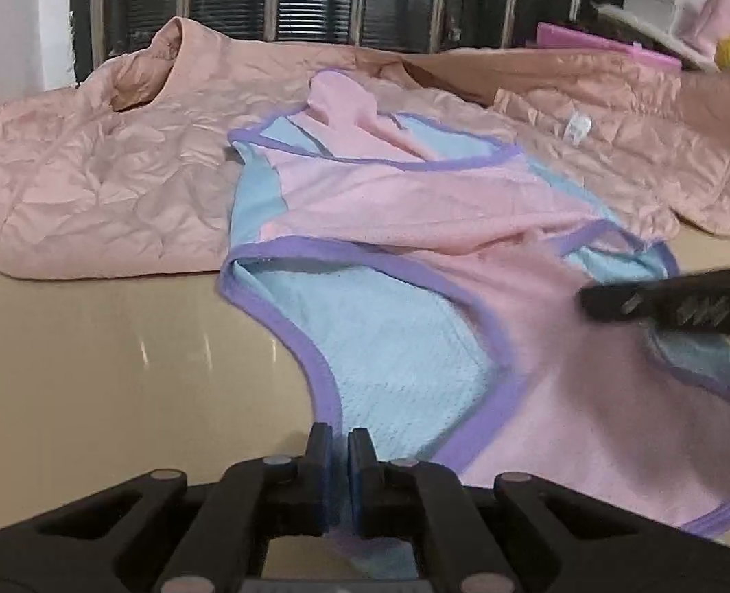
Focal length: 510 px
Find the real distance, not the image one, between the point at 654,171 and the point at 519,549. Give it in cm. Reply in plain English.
Somewhere around 53.3 cm.
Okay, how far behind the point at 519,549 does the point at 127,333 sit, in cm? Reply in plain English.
The point at 127,333 is farther by 13.7 cm.
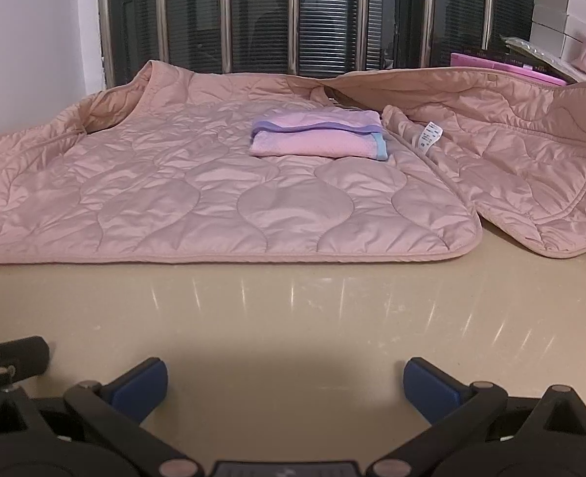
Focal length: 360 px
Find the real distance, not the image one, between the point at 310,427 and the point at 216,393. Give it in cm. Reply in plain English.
Somewhere around 4.2 cm.
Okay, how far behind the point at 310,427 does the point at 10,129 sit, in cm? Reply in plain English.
The point at 10,129 is farther by 39.1 cm.
